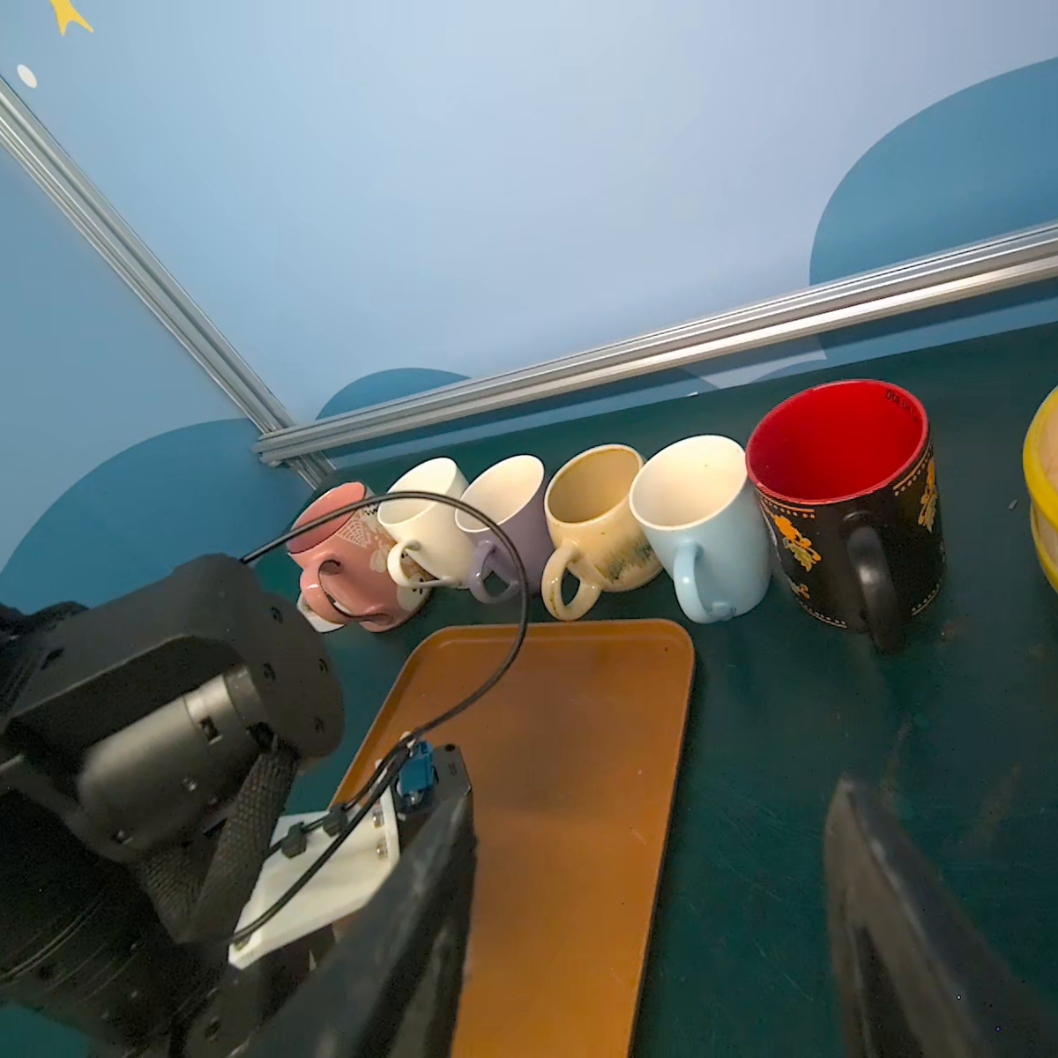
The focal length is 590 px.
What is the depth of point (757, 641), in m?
0.405
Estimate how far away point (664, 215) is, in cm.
55.1
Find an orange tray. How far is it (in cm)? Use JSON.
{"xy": [571, 736], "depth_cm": 41.1}
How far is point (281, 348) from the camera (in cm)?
78.2
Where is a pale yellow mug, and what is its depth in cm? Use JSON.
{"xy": [600, 541], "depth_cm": 44.0}
